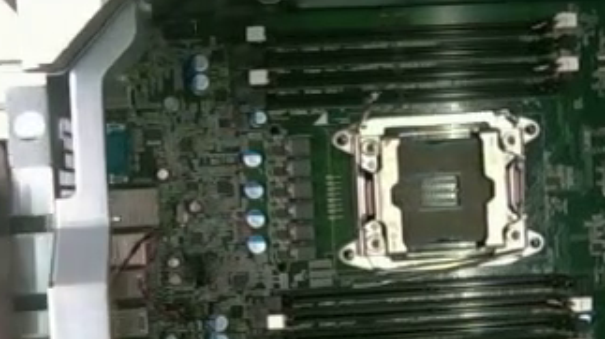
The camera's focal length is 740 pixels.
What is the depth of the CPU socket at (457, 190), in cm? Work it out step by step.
True size ≈ 8.3 cm
Endpoints: (357, 196), (524, 187)
Apparent size = √((524 − 357)² + (196 − 187)²) = 167 px
Depth = focal length × true size ÷ apparent size = 740 × 8.3 ÷ 167 = 36.8 cm
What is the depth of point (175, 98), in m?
0.357
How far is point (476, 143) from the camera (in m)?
0.360
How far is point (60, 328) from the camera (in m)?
0.209
